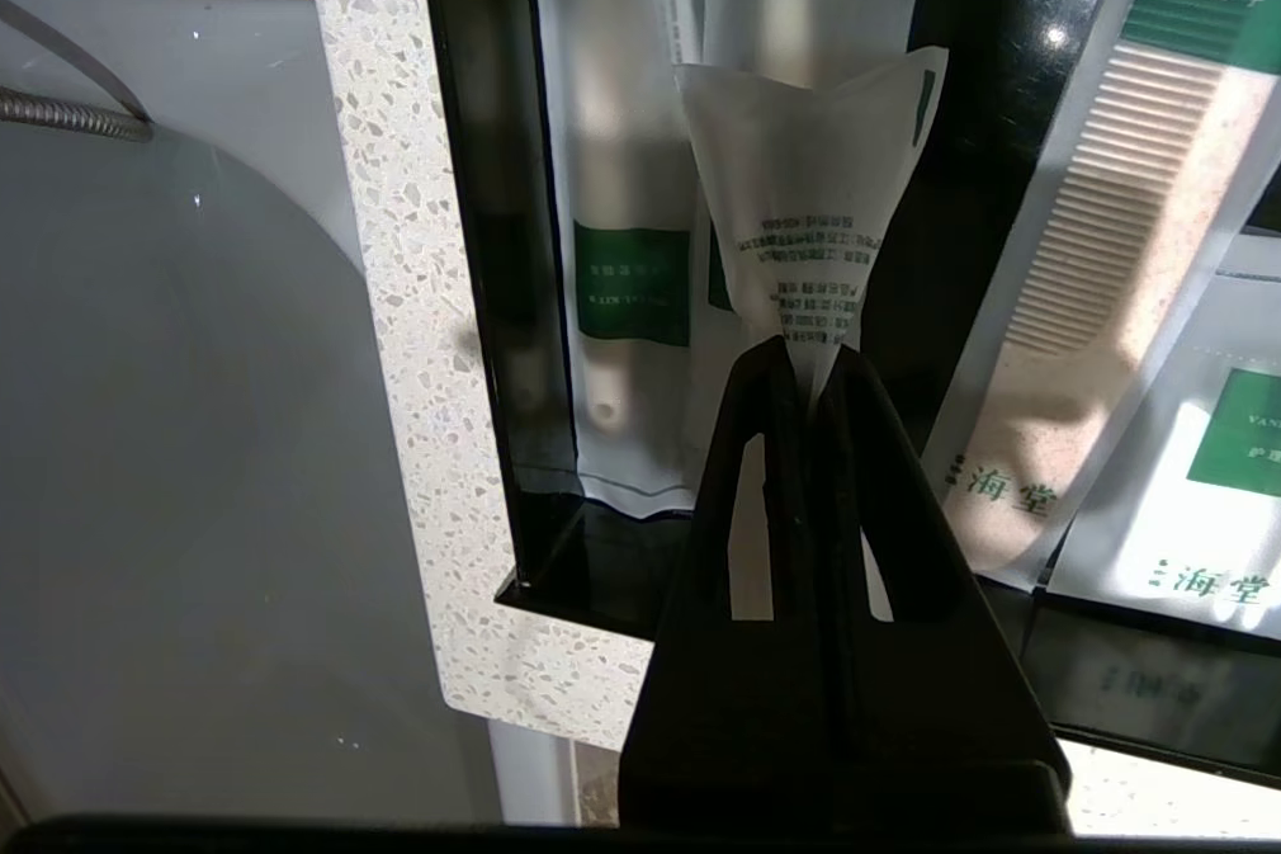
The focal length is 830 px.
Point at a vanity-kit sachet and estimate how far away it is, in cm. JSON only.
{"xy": [1266, 448], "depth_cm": 17.0}
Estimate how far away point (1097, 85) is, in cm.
14.4
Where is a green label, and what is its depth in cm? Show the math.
Position in the image: (610, 256)
Endpoints: (575, 278), (688, 289)
Size in pixels = √((688 − 575)² + (289 − 278)²) = 114 px
True size ≈ 2.7 cm
Distance from the camera = focal length × true size ÷ size in pixels = 830 × 2.7 ÷ 114 = 19.7 cm
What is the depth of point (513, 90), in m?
0.169
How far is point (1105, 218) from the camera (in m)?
0.156
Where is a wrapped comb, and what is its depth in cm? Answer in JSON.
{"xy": [1100, 269], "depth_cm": 16.2}
